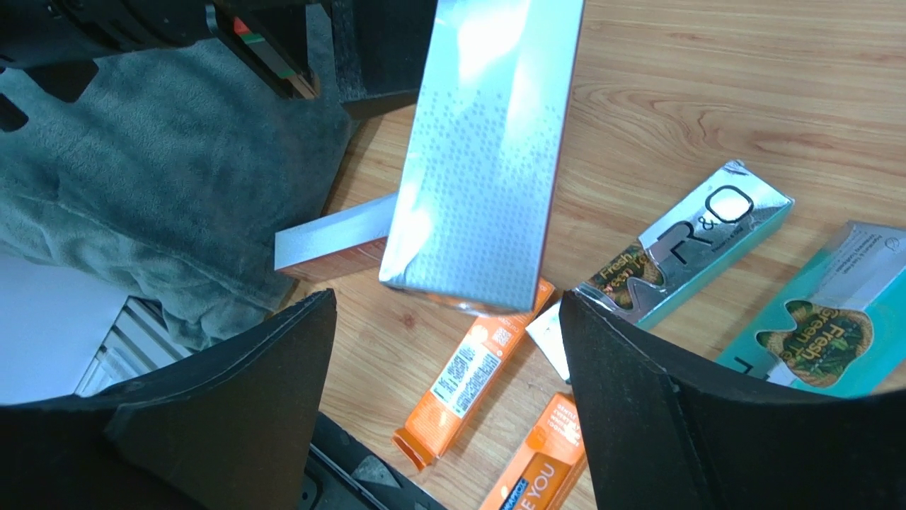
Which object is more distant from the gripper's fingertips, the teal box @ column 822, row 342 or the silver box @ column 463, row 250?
teal box
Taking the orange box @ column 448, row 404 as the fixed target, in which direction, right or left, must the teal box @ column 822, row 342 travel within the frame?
left
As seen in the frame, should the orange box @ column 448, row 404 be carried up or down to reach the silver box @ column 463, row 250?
up
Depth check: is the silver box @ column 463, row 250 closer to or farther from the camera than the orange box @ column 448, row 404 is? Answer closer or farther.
closer
